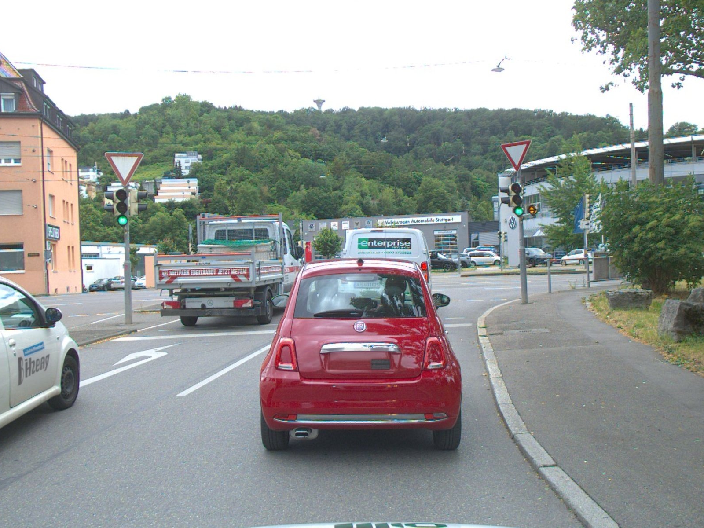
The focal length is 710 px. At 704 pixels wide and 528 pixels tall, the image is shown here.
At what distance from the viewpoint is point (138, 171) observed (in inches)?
658

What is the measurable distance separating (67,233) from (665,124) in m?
48.5

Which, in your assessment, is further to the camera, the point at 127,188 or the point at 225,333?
the point at 127,188

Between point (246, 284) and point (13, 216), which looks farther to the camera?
point (13, 216)

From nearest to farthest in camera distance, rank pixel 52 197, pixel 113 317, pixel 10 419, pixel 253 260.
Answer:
pixel 10 419 < pixel 253 260 < pixel 113 317 < pixel 52 197

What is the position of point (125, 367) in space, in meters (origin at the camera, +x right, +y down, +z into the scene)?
(-3.25, 1.41, 10.22)

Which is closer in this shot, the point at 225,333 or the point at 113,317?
the point at 225,333

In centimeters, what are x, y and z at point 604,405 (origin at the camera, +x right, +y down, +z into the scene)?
(241, 128, 678)

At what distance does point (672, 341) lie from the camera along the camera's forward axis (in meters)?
9.58

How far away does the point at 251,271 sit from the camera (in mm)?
14094

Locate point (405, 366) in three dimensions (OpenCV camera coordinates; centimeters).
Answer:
(39, 71, 519)

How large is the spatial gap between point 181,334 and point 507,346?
6814 mm

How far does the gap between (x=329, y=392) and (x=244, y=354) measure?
614 cm

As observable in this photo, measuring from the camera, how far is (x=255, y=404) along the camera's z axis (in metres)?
7.51

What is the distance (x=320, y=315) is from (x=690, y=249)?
12.8m

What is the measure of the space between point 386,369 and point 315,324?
0.67m

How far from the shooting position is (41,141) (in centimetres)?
4895

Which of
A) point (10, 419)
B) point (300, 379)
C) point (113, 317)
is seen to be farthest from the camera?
point (113, 317)

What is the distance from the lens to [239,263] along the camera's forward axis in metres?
16.1

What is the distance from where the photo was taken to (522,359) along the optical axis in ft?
31.0

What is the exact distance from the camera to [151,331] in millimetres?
14962

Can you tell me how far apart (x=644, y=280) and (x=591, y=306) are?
179cm

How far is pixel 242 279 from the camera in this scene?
46.2 feet
